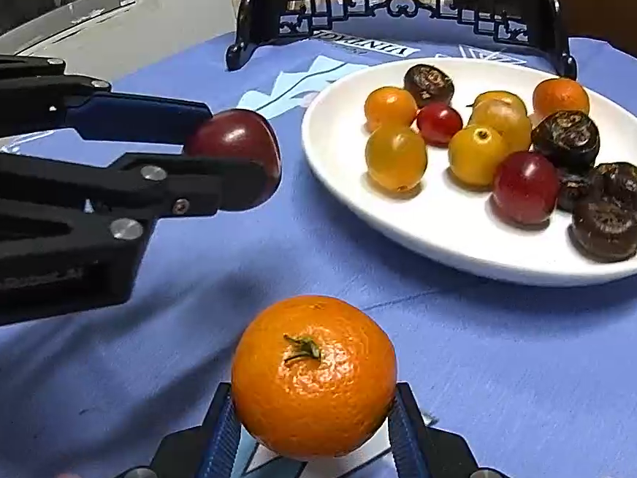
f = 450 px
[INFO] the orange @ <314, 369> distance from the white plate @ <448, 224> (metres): 0.16
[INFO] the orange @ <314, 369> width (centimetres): 4
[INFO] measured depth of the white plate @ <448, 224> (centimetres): 23
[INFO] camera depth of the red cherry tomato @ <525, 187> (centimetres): 21
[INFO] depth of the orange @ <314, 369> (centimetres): 10
